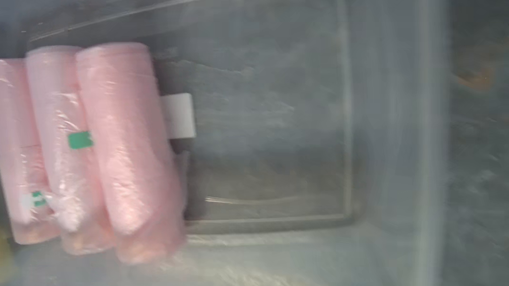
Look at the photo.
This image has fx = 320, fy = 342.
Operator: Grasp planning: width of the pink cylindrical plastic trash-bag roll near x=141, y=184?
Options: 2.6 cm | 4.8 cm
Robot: 4.8 cm
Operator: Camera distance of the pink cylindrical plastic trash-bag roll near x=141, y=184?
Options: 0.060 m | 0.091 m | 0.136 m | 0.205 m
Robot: 0.205 m
